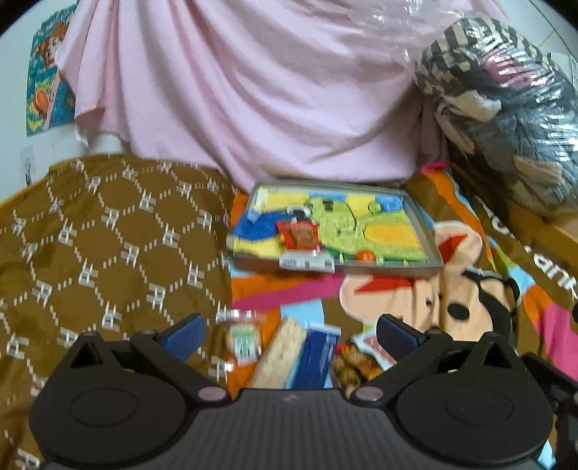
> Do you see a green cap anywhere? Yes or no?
no
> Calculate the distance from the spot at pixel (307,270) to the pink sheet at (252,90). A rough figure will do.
40 cm
